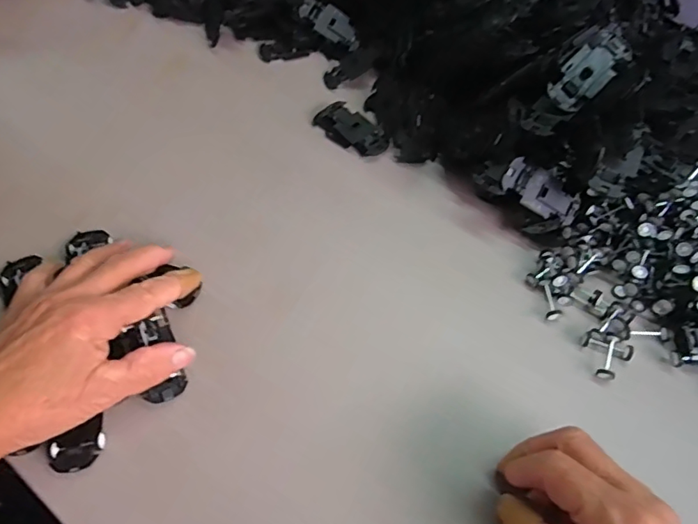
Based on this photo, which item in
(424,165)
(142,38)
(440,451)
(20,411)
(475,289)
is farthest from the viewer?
(142,38)

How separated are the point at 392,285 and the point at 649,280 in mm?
179

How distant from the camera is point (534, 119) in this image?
0.370 m

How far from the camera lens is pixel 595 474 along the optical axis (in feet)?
0.792

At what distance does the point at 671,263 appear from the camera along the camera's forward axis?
349mm

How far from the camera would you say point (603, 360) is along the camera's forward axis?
335 mm

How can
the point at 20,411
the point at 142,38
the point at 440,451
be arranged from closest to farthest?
the point at 20,411 → the point at 440,451 → the point at 142,38

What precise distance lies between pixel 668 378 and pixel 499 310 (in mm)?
114

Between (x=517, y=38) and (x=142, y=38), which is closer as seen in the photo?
(x=517, y=38)

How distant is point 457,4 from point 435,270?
0.193 m

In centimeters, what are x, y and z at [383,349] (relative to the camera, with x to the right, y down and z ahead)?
(2.4, 6.1, 35.7)

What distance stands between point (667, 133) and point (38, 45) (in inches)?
21.94

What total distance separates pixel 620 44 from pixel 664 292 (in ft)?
0.590

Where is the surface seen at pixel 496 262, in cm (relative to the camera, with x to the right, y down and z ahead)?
(10.9, 0.1, 37.8)

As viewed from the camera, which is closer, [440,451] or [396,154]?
[440,451]

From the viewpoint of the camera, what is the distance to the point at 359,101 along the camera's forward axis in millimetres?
460

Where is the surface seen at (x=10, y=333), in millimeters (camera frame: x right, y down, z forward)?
(-187, 40, 281)

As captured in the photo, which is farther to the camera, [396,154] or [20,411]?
[396,154]

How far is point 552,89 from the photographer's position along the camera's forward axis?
364 millimetres

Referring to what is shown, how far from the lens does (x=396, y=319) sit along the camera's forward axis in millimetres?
366

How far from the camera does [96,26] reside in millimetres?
511

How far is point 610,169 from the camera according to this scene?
1.147 feet

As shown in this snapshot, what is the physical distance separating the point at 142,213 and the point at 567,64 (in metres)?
0.333
